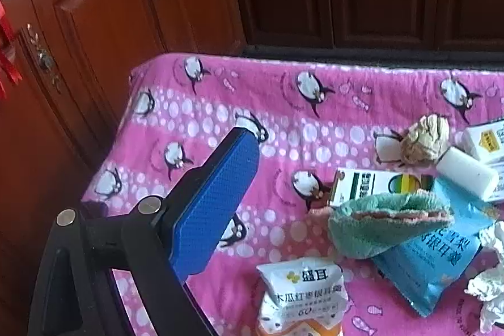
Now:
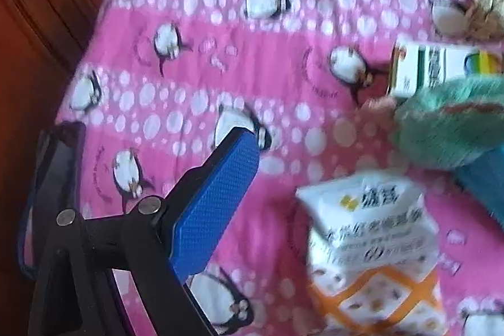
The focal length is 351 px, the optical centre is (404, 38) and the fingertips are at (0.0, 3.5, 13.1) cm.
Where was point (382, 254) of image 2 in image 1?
[310, 312]
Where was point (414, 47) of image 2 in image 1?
[351, 171]
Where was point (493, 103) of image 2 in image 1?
[384, 212]
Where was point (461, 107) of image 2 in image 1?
[364, 214]
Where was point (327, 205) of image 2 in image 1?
[277, 277]
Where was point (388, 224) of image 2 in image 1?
[318, 294]
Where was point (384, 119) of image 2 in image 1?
[324, 222]
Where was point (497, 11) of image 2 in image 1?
[420, 141]
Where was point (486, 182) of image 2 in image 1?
[396, 270]
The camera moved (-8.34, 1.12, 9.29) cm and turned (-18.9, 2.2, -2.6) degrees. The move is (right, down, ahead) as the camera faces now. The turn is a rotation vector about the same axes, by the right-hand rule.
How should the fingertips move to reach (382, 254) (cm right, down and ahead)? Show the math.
Same point in image 1: (310, 312)
Lens distortion: too large to triangulate
Depth ≈ 18.4 cm
Right of the camera ≈ -1.3 cm
Down from the camera ≈ 13.2 cm
Offset = (right, down, depth) - fingertips = (-1.3, 13.2, 18.4) - (0.0, 3.5, 13.1) = (-1.3, 9.7, 5.3) cm
Between the fingers? no
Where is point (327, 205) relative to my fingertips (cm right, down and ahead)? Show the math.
Same point in image 1: (277, 277)
Lens distortion: too large to triangulate
Depth ≈ 20.6 cm
Right of the camera ≈ -5.0 cm
Down from the camera ≈ 10.9 cm
Offset = (right, down, depth) - fingertips = (-5.0, 10.9, 20.6) - (0.0, 3.5, 13.1) = (-5.0, 7.4, 7.5) cm
Between the fingers? no
